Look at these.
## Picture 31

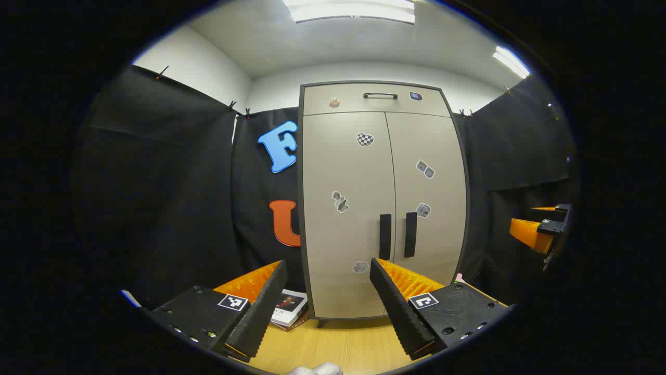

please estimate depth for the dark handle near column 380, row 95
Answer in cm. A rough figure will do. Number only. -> 44
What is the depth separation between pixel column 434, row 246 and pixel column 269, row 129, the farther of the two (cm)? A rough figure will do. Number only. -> 55
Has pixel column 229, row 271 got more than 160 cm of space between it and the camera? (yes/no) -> no
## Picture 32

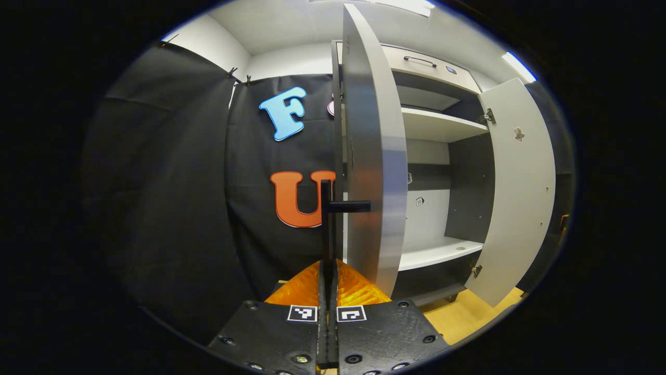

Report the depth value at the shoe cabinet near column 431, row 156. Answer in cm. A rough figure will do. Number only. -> 59
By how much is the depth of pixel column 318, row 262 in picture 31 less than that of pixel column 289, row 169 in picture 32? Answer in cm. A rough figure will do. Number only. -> 35
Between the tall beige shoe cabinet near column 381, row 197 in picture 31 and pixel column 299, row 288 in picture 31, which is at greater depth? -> pixel column 299, row 288 in picture 31
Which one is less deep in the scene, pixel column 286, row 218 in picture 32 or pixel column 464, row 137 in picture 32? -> pixel column 464, row 137 in picture 32
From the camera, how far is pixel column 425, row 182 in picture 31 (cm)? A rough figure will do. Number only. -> 42
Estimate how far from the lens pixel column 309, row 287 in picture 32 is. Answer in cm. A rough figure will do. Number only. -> 9
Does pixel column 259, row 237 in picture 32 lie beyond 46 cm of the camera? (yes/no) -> yes
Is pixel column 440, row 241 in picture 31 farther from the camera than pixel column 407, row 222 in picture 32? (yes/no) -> no
